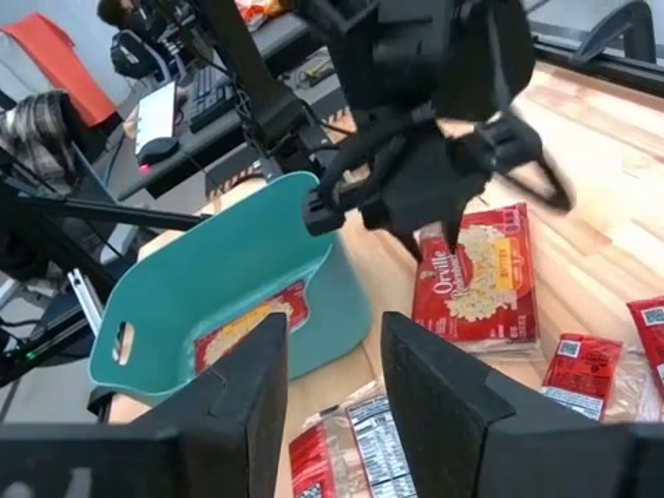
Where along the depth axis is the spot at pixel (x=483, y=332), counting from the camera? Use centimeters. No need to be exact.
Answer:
39 centimeters
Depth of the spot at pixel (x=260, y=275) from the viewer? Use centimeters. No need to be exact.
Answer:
55 centimeters
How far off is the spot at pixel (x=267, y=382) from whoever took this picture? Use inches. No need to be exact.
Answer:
3 inches
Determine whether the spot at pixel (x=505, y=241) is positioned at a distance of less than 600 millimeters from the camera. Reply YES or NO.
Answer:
YES
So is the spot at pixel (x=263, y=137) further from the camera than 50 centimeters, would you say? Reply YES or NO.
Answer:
YES
